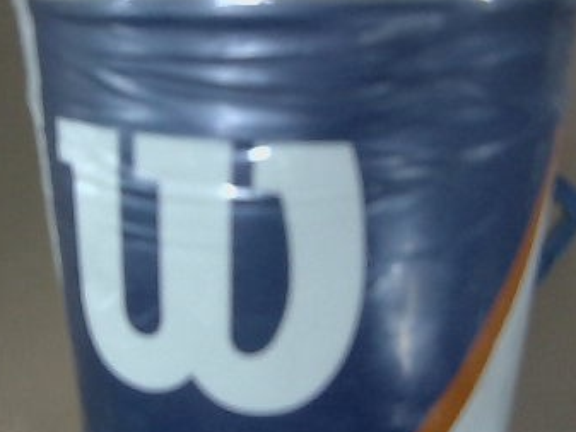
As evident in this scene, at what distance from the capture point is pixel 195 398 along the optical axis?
0.103 m

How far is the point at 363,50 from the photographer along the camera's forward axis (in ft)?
0.420

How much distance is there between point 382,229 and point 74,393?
0.195 metres

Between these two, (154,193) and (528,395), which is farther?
(528,395)

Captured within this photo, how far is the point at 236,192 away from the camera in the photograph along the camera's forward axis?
118mm

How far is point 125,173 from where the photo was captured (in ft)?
0.385

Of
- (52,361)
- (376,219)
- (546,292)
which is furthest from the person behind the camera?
(546,292)

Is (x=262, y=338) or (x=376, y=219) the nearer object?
(x=262, y=338)

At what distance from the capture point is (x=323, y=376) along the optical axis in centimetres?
10.4

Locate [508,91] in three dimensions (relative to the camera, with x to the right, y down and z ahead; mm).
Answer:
(64, -37, 239)

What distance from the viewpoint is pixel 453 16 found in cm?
17.5

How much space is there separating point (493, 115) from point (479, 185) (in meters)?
0.021

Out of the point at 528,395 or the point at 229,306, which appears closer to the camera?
the point at 229,306

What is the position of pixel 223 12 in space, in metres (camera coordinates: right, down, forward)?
(-0.009, -0.030, 0.114)

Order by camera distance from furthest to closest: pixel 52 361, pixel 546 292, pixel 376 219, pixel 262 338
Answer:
pixel 546 292, pixel 52 361, pixel 376 219, pixel 262 338

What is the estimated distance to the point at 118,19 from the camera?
11.2cm

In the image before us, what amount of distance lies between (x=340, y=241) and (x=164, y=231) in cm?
2.8

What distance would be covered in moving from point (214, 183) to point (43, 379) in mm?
203

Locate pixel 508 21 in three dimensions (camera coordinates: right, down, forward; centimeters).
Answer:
(6.6, -5.9, 24.5)

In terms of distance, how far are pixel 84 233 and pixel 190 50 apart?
0.031 m

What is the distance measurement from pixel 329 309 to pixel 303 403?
16mm

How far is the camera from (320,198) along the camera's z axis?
0.123m

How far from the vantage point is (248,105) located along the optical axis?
11.6 cm
